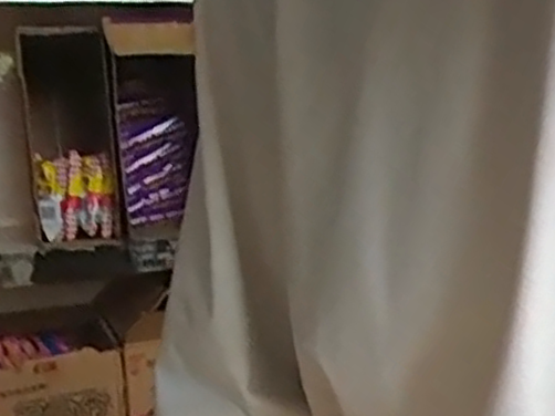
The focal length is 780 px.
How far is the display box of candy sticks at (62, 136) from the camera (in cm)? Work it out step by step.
Endpoints: (59, 27), (81, 241)
Actual size ≈ 33.4 cm
Size in the image = √((81 − 59)² + (241 − 27)²) = 215 px
Distance = focal length × actual size / size in the image = 780 × 33.4 / 215 = 121.2 cm
